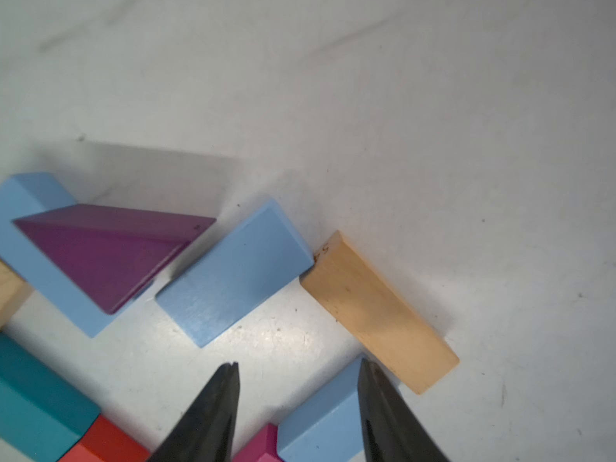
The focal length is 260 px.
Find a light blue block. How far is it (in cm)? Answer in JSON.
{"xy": [15, 205], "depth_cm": 9.4}
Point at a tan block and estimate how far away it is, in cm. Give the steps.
Pixel: (374, 310)
Edges: (355, 338), (399, 295)
Span in the image = √((399 - 355)² + (338 - 295)²) = 62 px
True span ≈ 2.4 cm
Distance from the camera = focal length × true span / span in the image = 260 × 2.4 / 62 = 10.1 cm
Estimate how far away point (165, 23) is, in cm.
9.5
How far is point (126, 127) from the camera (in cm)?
10.3
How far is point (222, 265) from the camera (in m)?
0.099
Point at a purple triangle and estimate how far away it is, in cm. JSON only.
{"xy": [108, 254], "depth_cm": 8.4}
